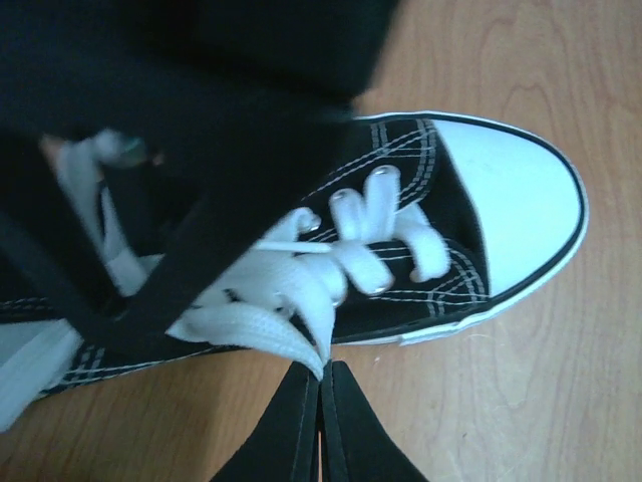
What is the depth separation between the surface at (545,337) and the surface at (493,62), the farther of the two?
39 millimetres

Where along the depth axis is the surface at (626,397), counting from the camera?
162 millimetres

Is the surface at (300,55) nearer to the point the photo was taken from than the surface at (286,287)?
yes

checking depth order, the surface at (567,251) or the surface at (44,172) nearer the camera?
the surface at (44,172)

